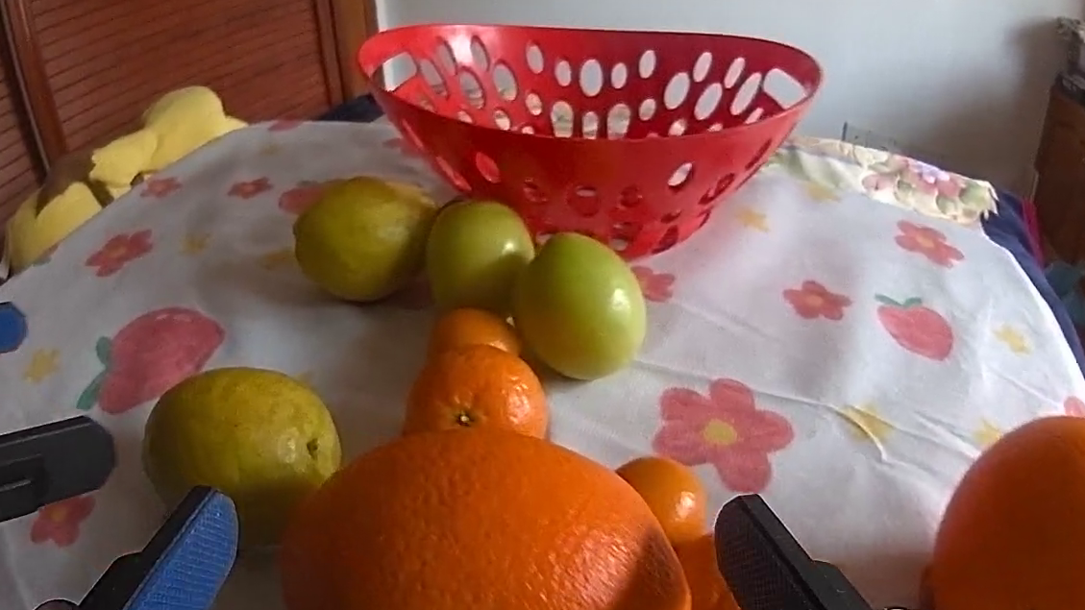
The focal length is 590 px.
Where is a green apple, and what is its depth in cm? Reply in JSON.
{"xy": [579, 313], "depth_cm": 21.2}
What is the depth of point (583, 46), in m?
0.386
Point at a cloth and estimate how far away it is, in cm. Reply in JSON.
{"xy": [836, 348], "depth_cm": 23.7}
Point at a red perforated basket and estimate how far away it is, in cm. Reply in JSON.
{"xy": [638, 101], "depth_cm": 37.9}
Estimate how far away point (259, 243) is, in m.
0.344
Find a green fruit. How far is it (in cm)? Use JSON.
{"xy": [360, 239], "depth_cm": 25.2}
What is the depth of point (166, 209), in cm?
39.8
